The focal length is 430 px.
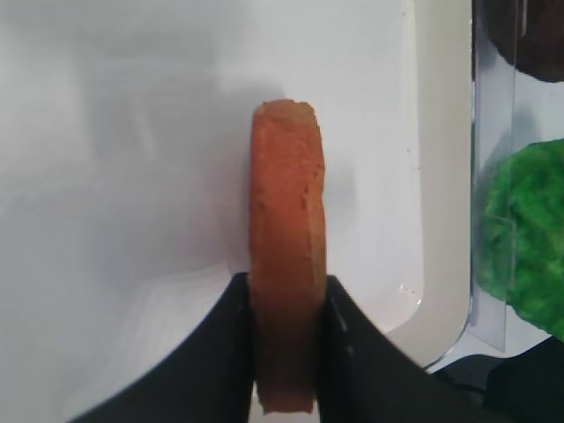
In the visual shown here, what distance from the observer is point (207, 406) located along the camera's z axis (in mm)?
61

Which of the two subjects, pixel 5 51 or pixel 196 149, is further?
pixel 196 149

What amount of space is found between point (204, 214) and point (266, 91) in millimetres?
55

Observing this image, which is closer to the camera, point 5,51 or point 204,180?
point 5,51

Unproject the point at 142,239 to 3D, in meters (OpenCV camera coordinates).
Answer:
(-0.054, 0.018, 0.165)

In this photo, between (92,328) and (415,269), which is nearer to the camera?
(92,328)

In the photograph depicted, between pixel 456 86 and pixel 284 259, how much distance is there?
0.464 feet

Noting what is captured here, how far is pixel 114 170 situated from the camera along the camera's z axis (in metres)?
0.15

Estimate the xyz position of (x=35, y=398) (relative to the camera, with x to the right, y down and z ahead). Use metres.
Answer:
(-0.093, 0.078, 0.163)

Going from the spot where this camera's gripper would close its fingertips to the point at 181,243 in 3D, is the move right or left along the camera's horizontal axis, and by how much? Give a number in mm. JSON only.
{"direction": "left", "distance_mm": 41}

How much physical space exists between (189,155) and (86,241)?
0.05 metres

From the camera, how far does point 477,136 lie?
0.22 meters

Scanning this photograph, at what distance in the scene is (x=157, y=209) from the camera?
165 millimetres

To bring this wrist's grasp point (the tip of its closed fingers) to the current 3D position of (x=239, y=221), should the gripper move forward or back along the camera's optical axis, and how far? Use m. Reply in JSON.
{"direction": "forward", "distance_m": 0.059}

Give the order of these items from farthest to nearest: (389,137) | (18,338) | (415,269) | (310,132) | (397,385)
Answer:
(415,269), (389,137), (18,338), (310,132), (397,385)

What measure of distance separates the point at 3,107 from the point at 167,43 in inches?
2.21

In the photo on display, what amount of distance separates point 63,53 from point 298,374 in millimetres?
121

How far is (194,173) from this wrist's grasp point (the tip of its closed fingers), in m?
0.07

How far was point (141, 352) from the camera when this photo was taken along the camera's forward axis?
17.7 cm

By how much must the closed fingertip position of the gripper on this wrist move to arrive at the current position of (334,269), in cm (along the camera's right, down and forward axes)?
(2.4, 0.9, 8.7)

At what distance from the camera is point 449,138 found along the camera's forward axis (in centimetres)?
20.2

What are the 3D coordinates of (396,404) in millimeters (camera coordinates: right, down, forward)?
(16, 30, 61)

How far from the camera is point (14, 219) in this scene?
146 mm

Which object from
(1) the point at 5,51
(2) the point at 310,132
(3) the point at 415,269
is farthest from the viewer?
(3) the point at 415,269

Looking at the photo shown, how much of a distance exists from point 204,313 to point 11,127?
10.1 cm

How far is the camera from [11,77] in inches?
5.35

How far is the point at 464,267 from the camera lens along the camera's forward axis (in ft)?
0.71
